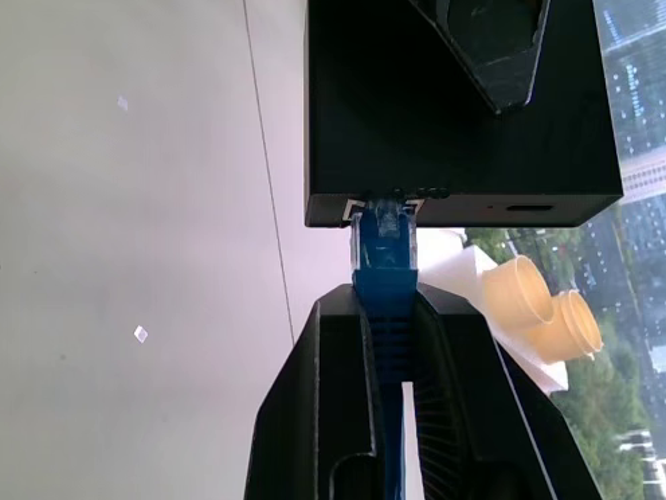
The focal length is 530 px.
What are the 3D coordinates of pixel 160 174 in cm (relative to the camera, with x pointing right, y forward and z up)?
(-8.6, 26.1, 3.8)

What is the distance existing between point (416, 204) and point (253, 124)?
0.938ft

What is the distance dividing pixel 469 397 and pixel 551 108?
60mm

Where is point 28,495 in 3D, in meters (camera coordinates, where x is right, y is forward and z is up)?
(-0.095, 0.155, -0.077)

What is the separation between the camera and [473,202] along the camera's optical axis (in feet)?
0.317

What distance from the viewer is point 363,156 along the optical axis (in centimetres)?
9.5

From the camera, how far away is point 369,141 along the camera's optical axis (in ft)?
0.312

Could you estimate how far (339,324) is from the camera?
77 millimetres

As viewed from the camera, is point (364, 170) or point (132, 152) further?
point (132, 152)

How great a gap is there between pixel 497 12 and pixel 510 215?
0.117 feet

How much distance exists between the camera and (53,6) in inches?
9.35

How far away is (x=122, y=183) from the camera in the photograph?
236 millimetres

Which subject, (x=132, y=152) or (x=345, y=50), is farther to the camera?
(x=132, y=152)

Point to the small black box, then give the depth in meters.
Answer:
(407, 98), 0.096 meters

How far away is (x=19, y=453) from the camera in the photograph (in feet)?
0.517

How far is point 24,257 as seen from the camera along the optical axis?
0.181 metres

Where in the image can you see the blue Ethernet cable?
(384, 253)

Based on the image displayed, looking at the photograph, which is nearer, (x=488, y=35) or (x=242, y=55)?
(x=488, y=35)

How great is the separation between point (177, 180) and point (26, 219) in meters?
0.094
